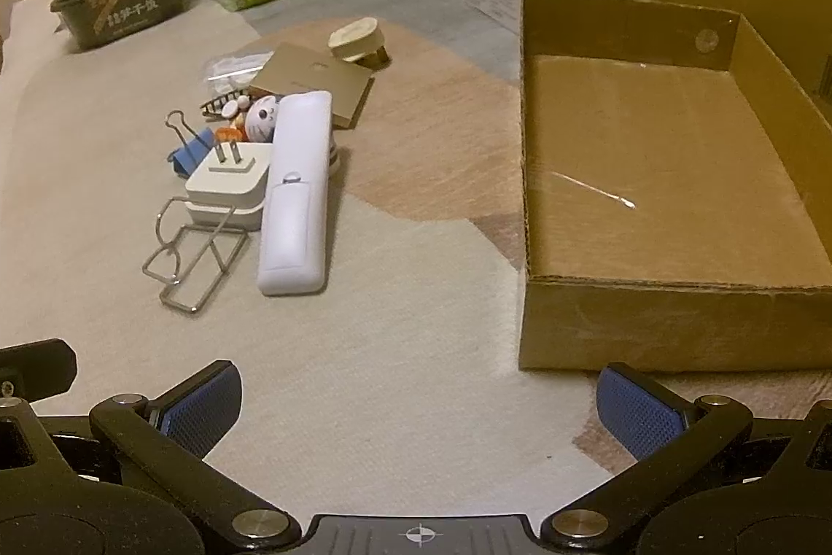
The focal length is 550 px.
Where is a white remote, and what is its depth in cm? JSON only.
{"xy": [293, 262], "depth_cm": 29.3}
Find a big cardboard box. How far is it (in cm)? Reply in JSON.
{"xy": [702, 222], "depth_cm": 31.4}
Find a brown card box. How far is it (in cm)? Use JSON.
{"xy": [293, 68], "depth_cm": 43.0}
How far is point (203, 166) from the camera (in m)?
0.349
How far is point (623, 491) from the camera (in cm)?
6.3
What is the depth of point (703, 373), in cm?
24.1
